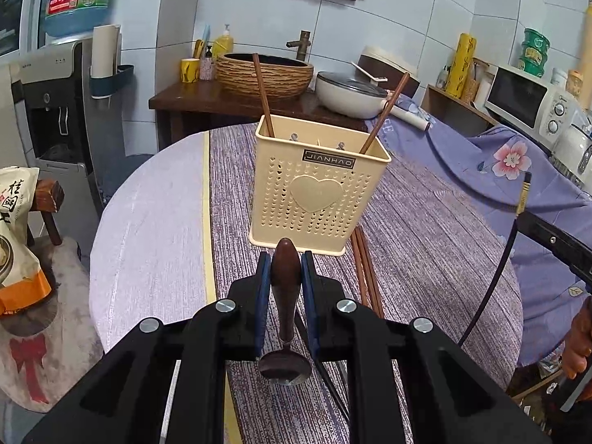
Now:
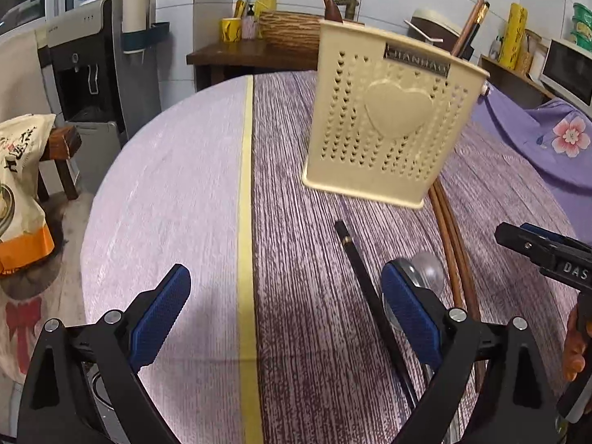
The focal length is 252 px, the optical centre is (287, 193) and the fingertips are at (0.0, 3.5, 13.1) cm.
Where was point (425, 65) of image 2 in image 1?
[335, 162]
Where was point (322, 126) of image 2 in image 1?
[260, 205]
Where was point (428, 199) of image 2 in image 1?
[349, 246]
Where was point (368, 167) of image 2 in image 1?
[297, 230]
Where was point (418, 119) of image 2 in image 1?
[331, 198]
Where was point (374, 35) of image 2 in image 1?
[296, 145]
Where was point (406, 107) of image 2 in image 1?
[321, 191]
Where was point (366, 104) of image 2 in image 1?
[291, 191]
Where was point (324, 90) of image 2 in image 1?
[260, 182]
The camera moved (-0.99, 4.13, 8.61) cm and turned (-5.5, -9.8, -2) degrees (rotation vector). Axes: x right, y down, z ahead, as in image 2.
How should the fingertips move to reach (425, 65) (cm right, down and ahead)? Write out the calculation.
Same point in image 1: (335, 162)
Lens distortion: too large to triangulate
Depth ≈ 14.5 cm
Right of the camera ≈ 10.1 cm
Down from the camera ≈ -9.3 cm
Offset = (right, down, depth) - fingertips = (10.1, -9.3, 14.5) - (0.0, 3.5, 13.1) = (10.1, -12.8, 1.4) cm
Between the fingers? no
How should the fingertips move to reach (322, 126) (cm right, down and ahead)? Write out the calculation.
Same point in image 1: (260, 205)
Lens distortion: small
With the camera's turn undone = (260, 205) rotated by (5.5, 9.8, 2) degrees = (303, 181)
Shift in y = 181 - 126 = 55 px
Pixels from centre = 181 - 193 = -12 px
Depth = (focal length · move down - pixels from centre · move ahead) / shift = (252 · 4.13 - (-12) · 8.61) / 55 = (1040.76 - (-103.32)) / 55 = 1144.08 / 55 = 20.8 cm
Right of the camera ≈ 3.0 cm
Down from the camera ≈ -5.7 cm
Offset = (right, down, depth) - fingertips = (3.0, -5.7, 20.8) - (0.0, 3.5, 13.1) = (3.0, -9.2, 7.7) cm
Between the fingers? no
